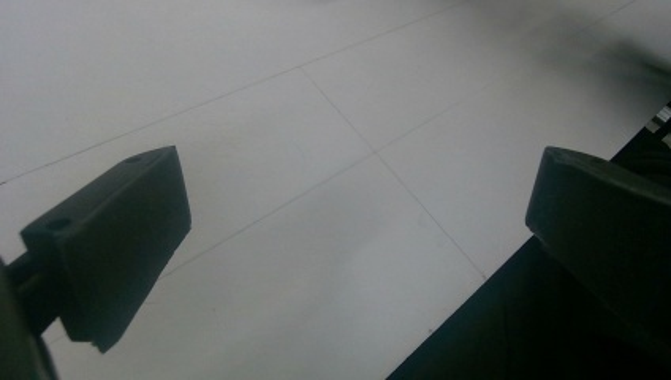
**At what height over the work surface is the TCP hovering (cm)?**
10.0 centimetres

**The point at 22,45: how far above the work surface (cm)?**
0.0 centimetres

